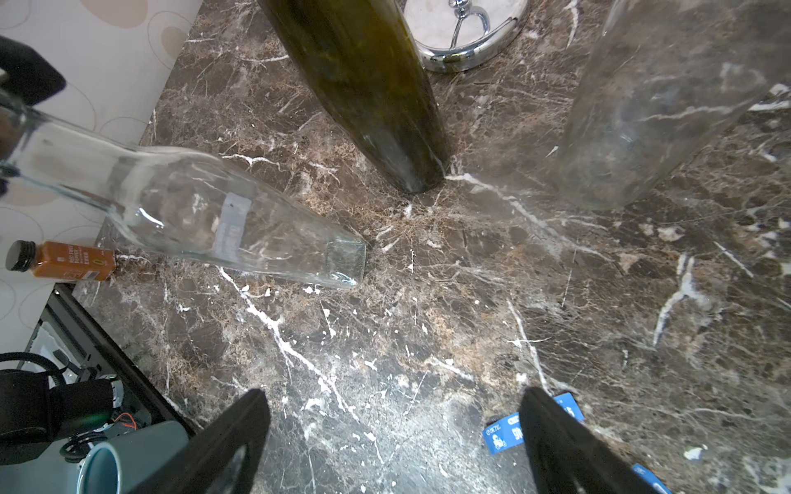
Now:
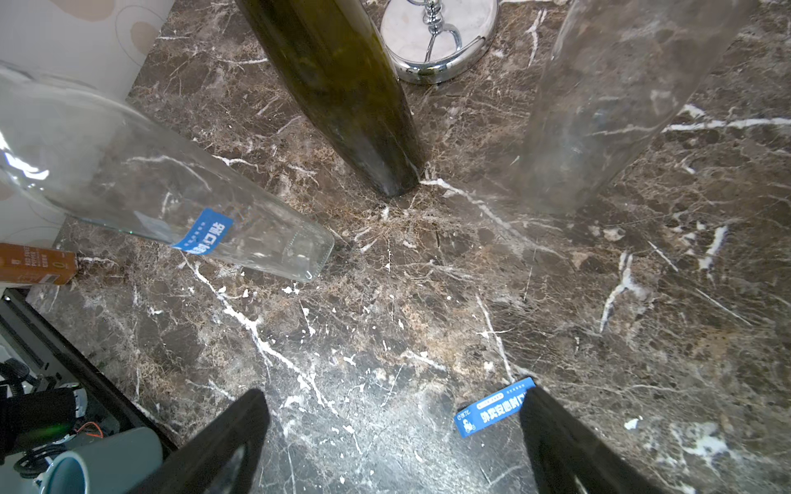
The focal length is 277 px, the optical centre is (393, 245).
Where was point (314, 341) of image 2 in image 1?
[335, 343]
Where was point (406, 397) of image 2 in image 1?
[430, 407]
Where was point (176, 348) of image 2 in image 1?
[203, 345]
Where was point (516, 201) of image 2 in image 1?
[553, 196]
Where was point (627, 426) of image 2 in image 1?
[687, 456]
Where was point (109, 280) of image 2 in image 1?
[142, 277]
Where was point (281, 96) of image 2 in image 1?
[302, 92]
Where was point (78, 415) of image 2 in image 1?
[115, 405]
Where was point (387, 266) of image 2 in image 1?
[410, 266]
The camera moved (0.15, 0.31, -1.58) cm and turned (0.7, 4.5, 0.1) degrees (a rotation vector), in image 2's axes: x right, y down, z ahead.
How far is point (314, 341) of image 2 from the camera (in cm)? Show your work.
Match in image 1: (335, 343)
Lens distortion: small
Without the rotation = (335, 343) rotated by (-0.7, -4.5, -0.1) degrees = (312, 349)
Shift in y = 349 - 341 = 8 px, too small to triangulate
Estimated depth ≈ 31.4 cm
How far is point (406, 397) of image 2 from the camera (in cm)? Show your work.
Match in image 1: (430, 407)
Lens distortion: small, but non-square pixels can throw off triangulation
Estimated depth ≈ 27.4 cm
